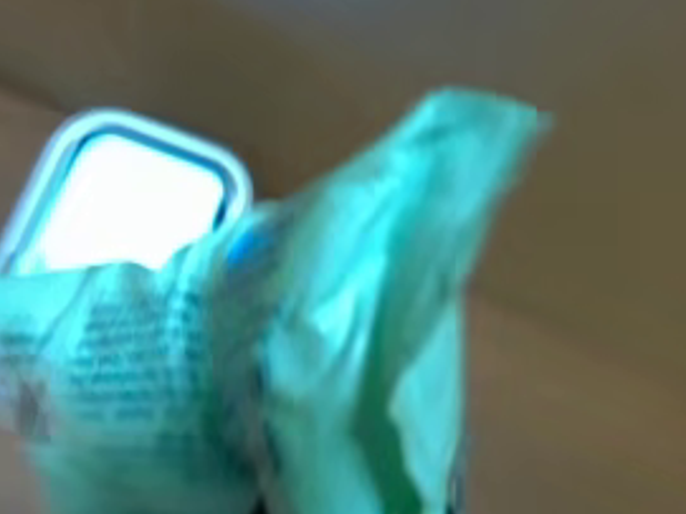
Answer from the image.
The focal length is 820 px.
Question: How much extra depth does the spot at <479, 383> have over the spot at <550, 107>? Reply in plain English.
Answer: It's 84mm deeper.

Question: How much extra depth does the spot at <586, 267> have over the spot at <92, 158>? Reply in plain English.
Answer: It's 105mm deeper.

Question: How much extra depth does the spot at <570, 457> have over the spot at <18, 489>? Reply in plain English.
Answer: It's 91mm deeper.

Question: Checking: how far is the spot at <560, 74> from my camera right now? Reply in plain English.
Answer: It's roughly 364mm from the lens.

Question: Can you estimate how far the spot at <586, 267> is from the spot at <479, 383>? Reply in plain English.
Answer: About 90mm.

